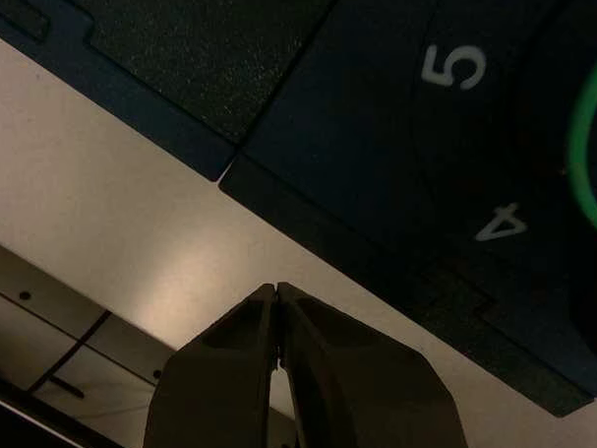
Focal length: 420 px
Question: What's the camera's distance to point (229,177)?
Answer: about 9.0 centimetres

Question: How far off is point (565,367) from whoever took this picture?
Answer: about 10.0 centimetres

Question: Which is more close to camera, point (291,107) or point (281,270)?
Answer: point (291,107)

